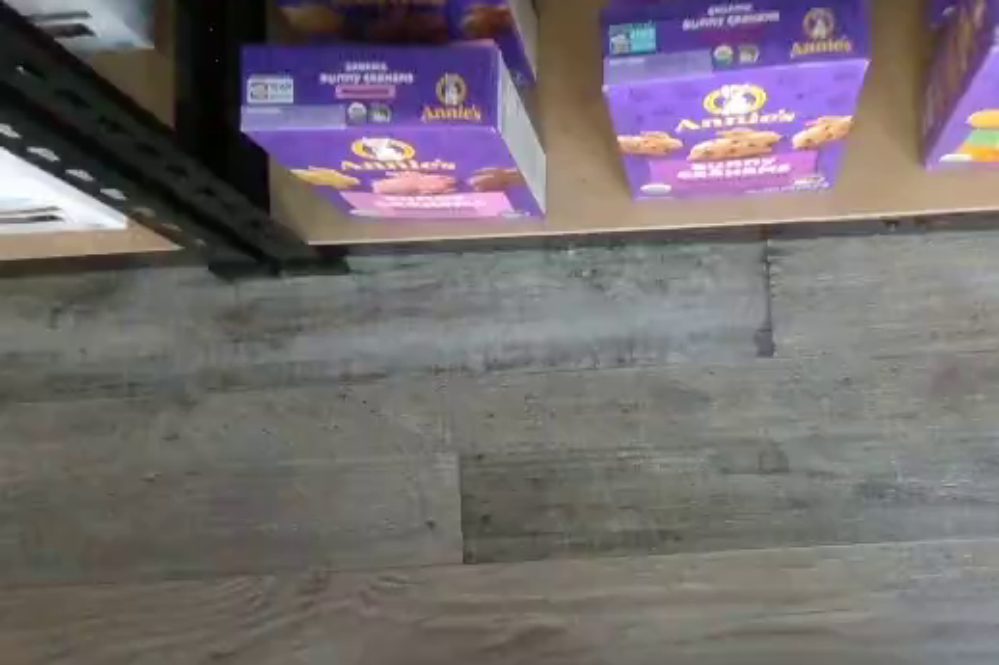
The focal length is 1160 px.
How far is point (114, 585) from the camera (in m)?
0.889
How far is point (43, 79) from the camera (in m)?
0.540
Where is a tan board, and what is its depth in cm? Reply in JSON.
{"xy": [884, 184], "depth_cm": 80.0}
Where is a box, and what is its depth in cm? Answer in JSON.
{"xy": [400, 132], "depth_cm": 62.2}
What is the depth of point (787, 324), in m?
0.865
